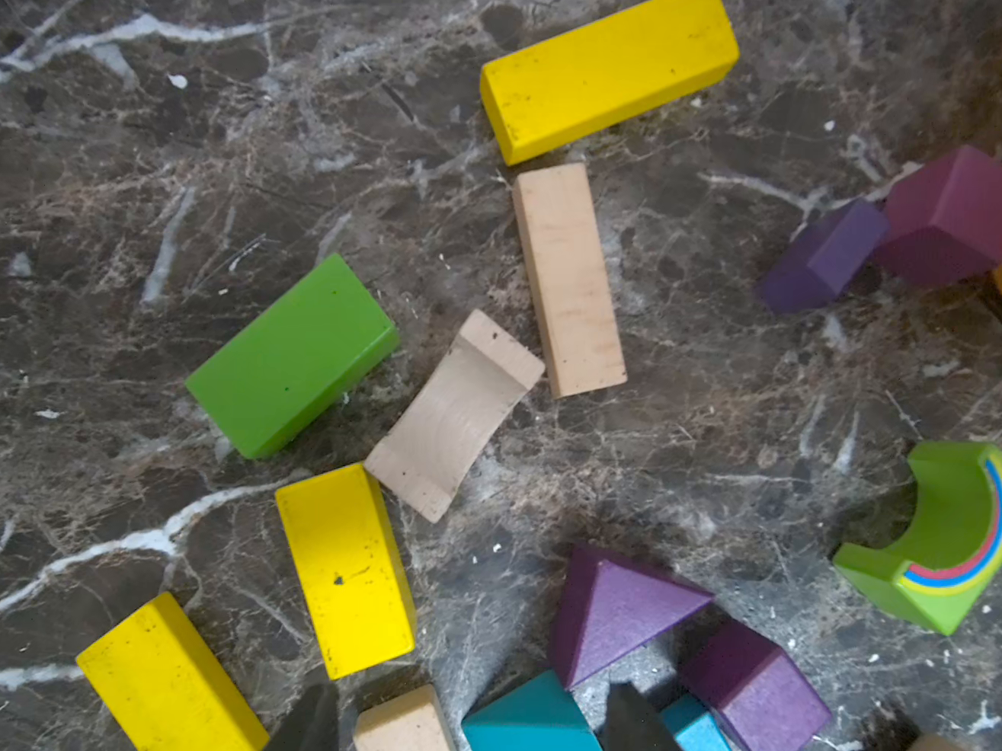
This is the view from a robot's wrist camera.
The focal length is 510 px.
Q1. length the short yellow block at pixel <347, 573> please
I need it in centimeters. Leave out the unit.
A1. 5.8

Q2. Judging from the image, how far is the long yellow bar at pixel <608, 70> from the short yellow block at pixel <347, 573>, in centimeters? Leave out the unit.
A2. 18.4

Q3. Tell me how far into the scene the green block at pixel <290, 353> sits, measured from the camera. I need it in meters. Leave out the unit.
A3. 0.158

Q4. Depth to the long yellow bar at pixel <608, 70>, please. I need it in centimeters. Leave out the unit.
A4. 18.1

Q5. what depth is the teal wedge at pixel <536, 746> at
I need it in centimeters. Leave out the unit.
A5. 16.4

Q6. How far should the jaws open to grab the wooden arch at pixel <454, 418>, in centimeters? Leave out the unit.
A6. 2.9

